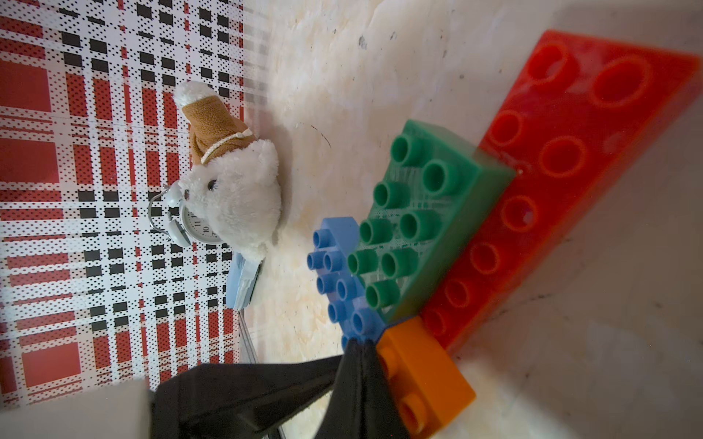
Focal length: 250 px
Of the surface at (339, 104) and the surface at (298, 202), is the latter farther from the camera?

Yes.

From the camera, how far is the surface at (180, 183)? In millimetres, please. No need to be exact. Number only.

293

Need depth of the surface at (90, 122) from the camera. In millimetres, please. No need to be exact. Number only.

468

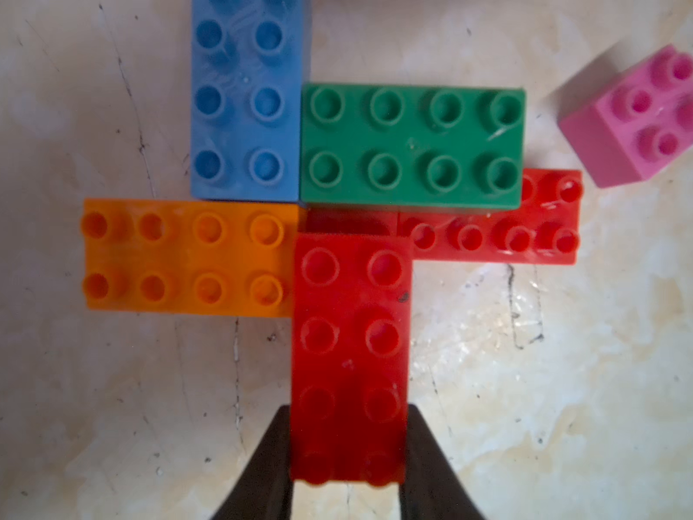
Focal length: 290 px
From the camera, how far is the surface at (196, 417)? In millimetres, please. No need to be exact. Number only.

128

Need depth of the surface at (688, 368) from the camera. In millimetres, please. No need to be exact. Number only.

126

